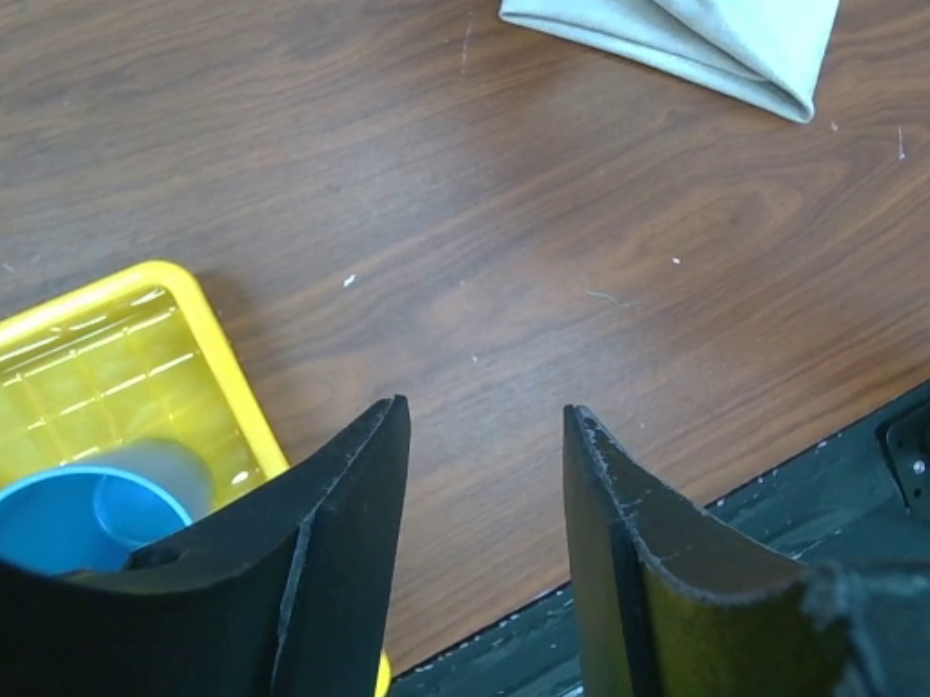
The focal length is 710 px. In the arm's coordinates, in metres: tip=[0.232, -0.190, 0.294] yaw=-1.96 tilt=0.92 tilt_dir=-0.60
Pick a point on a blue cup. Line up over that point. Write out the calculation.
Blue cup: at (80, 515)
Spot straight below the gripper: (377, 363)
Gap right in the image ≈ -0.147 m
Gap up in the image ≈ -0.073 m
Image right, in the arm's axes = (cos(yaw), sin(yaw)) = (cos(-1.96), sin(-1.96)) = (-0.379, -0.925)
Image up, in the arm's axes = (-sin(yaw), cos(yaw)) = (0.925, -0.379)
Move = gap right × image right + gap up × image up = -0.147 × (-0.379, -0.925) + (-0.073) × (0.925, -0.379) = (-0.012, 0.164) m
Goal = tip + move = (0.232, -0.190) + (-0.012, 0.164) = (0.220, -0.026) m
Distance to move = √((-0.012)² + 0.164²) = 0.164 m
Lined up before moving (within 0.02 m)? 0.164 ≥ 0.02, so no
